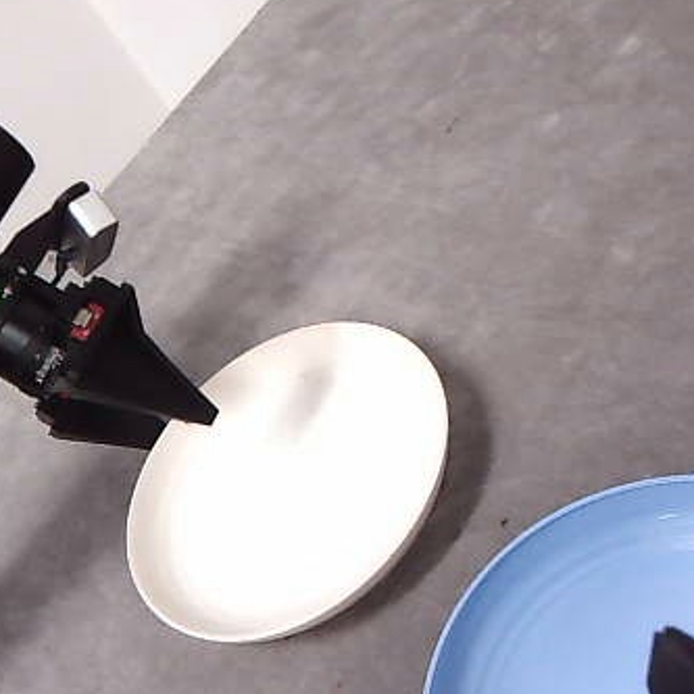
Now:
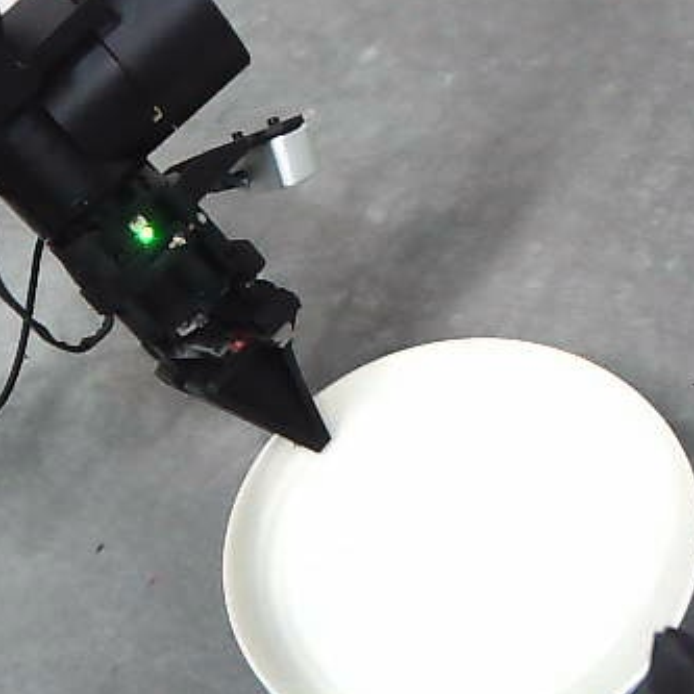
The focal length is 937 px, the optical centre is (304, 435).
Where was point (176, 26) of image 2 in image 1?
moved
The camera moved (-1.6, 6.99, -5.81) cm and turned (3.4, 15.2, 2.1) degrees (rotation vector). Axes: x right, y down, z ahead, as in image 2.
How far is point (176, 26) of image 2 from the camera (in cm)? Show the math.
Match in image 1: it moved, so can't triangulate
Depth ≈ 35.0 cm
